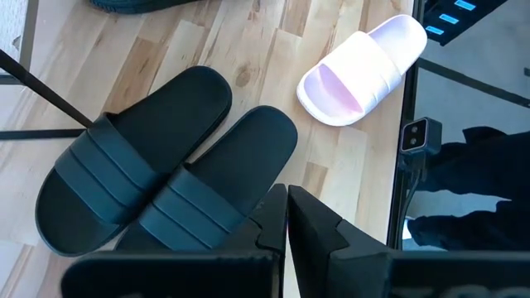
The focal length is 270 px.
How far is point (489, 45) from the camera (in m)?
1.753
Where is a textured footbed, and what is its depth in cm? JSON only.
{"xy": [168, 123], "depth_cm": 30.6}
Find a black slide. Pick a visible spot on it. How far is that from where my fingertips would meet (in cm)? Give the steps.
Where the fingertips would meet: at (291, 198), depth ≈ 11.0 cm
Black slide: at (109, 173), depth ≈ 25.8 cm
Forward = object depth - fingertip depth = 25.8 - 11.0 = 14.8 cm
Right of the fingertips ≈ -16.2 cm
Down from the fingertips ≈ 0.2 cm
Total distance = √(forward² + right² + down²) = √(14.8² + (-16.2)² + 0.2²) = 21.9 cm
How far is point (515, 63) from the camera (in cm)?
176.4
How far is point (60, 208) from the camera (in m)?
0.273
